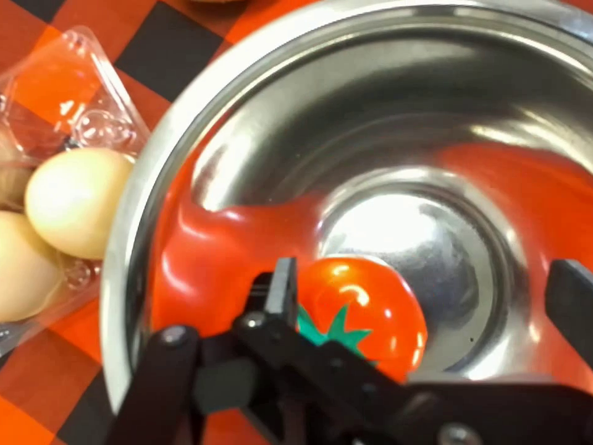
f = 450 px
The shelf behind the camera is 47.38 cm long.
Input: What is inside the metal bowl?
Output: Tomato
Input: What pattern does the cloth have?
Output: The cloth has a checked pattern of orange-red and black squares.
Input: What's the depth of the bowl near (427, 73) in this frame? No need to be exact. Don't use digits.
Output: One hundred fifty-six millimetres
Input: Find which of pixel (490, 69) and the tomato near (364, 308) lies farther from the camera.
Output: The tomato near (364, 308)
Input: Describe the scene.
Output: A shiny metal bowl holding a red tomato with a green top sits on a checked cloth. To its left is a clear plastic container with light brown eggs. Black gripper parts reach in from the bottom and right edges.
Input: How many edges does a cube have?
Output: A cube has 12 edges.
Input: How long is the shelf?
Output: The shelf is 47.38 cm long.
